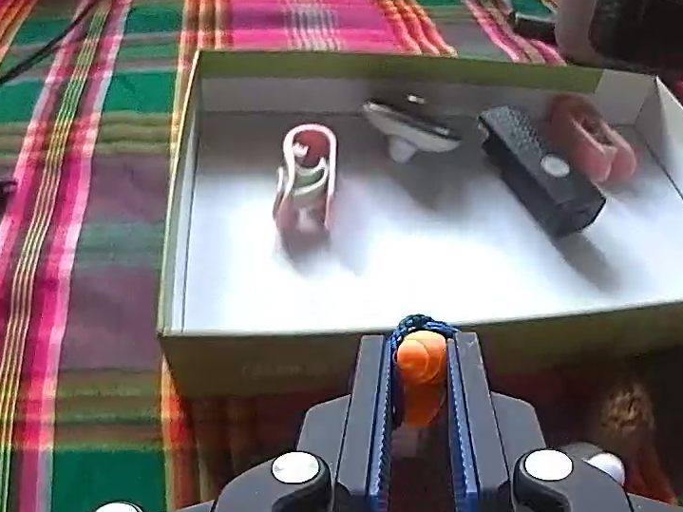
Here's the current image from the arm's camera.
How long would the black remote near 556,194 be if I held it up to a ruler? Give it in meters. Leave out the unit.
0.069
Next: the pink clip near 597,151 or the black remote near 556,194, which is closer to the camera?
black remote
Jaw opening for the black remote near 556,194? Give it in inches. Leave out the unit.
1.0
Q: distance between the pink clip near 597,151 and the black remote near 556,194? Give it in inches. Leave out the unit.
2.1
